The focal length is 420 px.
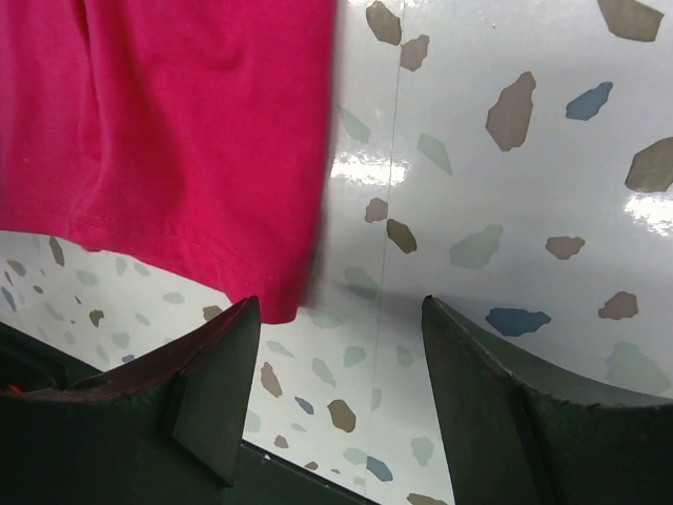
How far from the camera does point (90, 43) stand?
0.505 ft

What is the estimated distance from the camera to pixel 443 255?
14.1 cm

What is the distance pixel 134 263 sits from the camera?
0.733ft

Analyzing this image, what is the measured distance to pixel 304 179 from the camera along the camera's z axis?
0.489 ft

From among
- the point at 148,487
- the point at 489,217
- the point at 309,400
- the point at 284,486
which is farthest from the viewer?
the point at 284,486

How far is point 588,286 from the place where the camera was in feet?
0.407

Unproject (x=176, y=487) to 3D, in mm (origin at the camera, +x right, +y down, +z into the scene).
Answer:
(-32, 43, 77)

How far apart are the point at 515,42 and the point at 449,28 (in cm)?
1.8

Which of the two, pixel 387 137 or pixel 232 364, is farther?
pixel 387 137

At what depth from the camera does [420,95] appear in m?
0.125

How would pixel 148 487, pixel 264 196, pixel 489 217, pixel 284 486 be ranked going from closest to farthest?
pixel 148 487 → pixel 489 217 → pixel 264 196 → pixel 284 486

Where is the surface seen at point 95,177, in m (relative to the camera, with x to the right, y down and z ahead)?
(-0.119, -0.039, 0.195)

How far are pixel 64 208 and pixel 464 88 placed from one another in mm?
208

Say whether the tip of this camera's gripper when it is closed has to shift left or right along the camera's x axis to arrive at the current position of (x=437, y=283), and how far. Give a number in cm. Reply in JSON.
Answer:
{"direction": "right", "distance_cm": 3.4}

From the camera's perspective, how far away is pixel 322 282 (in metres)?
0.170

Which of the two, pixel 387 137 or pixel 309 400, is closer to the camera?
pixel 387 137

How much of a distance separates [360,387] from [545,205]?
0.356 ft

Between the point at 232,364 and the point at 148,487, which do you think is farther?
the point at 232,364

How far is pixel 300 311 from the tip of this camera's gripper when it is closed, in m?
0.037

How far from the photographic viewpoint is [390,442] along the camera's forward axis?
0.187m

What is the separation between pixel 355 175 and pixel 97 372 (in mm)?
258

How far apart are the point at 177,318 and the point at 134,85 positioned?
120 millimetres

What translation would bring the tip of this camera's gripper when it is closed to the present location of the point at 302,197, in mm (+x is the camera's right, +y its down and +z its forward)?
(-14, -41, 3)

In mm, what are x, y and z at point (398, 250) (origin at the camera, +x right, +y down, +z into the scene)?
(19, -3, 149)

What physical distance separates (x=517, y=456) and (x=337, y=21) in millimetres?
126

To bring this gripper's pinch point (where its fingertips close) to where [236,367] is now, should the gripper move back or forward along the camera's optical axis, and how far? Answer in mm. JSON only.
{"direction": "back", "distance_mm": 33}

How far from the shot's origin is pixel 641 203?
0.110 metres
